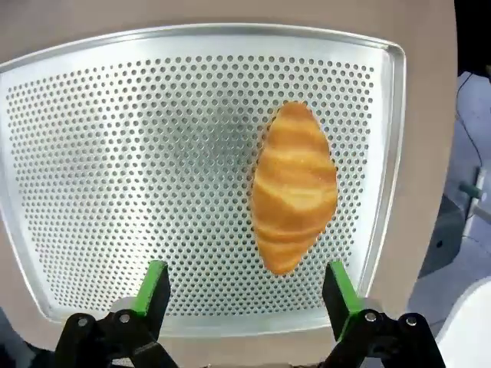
The croissant near [293, 188]: how wide?
[1] 29.4 cm
[2] 6.6 cm
[3] 10.8 cm
[4] 17.9 cm
Answer: [2]
How far is the croissant near [293, 188] from me, looking through this camera?
[1] 19.1 cm
[2] 28.6 cm
Answer: [1]
Work out how far the tray near [116, 152] is from the camera's viewpoint.
[1] 21.8 cm
[2] 12.3 cm
Answer: [1]
